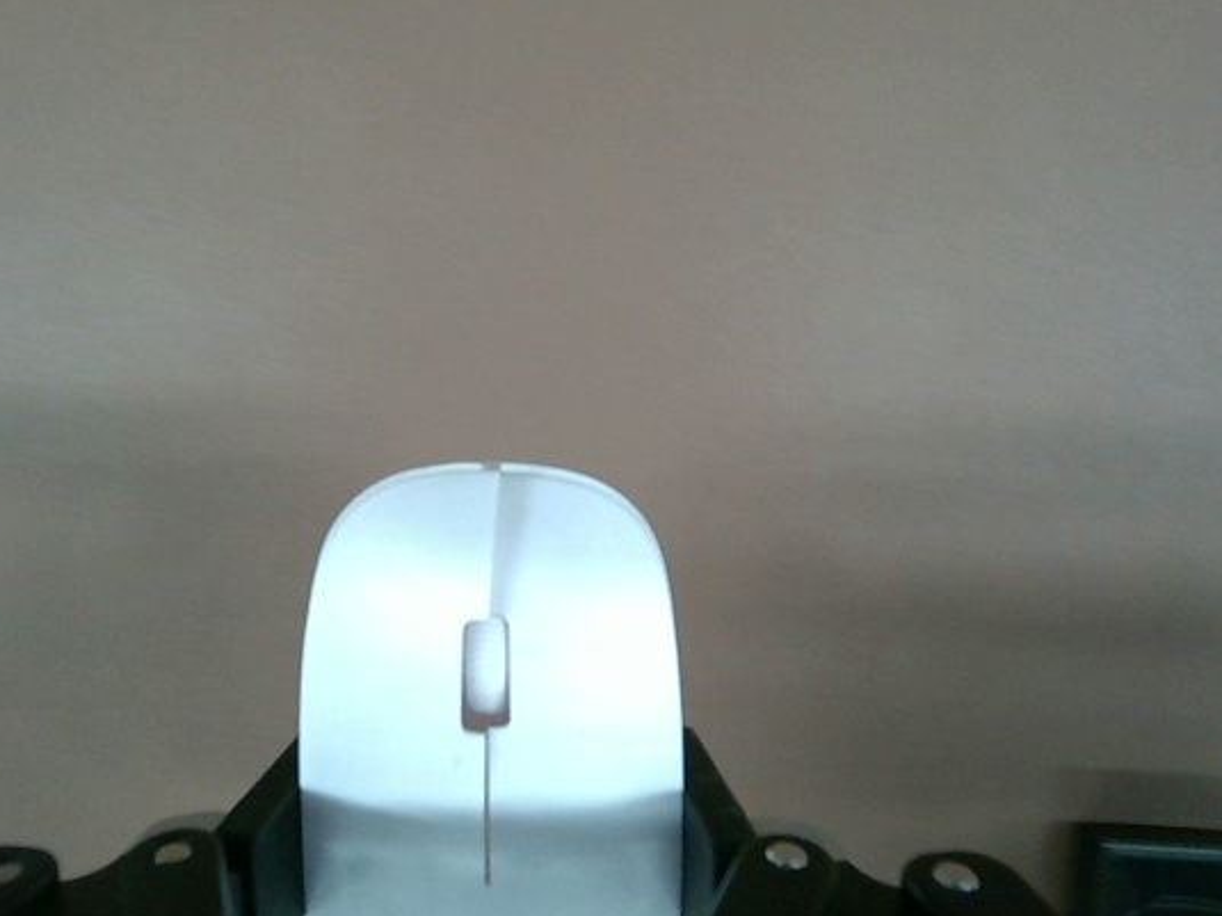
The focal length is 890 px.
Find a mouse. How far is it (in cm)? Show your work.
Position in the image: (494, 757)
Opposite edges: (300, 729), (681, 729)
Size in pixels = 681 - 300 = 381 px
Physical size: about 5.5 cm
Distance from the camera = focal length * physical size / size in pixels = 890 * 5.5 / 381 = 12.8 cm
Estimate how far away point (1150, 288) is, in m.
0.30
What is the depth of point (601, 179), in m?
0.30
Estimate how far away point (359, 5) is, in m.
0.29
